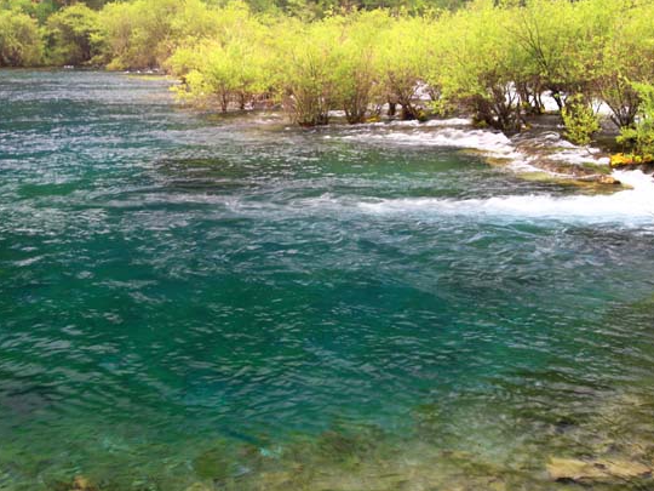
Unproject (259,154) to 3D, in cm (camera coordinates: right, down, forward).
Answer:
(-210, -283, 2206)

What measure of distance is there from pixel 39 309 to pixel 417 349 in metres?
5.19

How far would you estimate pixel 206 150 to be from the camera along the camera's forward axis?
22.6 meters

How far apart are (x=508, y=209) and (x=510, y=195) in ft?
4.07

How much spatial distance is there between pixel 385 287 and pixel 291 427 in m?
4.24

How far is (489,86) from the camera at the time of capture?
2527 centimetres

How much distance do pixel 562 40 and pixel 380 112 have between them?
361 inches

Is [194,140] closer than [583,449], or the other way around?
[583,449]

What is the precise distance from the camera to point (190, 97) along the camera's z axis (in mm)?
36006

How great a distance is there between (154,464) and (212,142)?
18837 mm

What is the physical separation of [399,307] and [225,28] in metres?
37.1

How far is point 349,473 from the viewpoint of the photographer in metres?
6.41

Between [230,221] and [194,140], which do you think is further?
[194,140]

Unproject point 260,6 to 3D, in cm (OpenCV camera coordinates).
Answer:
(-657, -2378, 6955)

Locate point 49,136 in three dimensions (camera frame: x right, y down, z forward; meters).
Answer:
(-10.09, -3.93, 25.08)

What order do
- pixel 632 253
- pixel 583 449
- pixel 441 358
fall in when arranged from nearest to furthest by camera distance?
pixel 583 449
pixel 441 358
pixel 632 253

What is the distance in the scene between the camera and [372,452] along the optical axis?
22.1ft

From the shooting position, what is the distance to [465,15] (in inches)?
1123

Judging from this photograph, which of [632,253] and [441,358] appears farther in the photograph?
[632,253]

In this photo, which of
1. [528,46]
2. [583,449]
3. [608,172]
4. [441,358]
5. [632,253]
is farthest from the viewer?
[528,46]

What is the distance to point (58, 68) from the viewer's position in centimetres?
6607

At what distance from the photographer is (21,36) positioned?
66177 mm

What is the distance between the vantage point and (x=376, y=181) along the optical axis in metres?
18.2
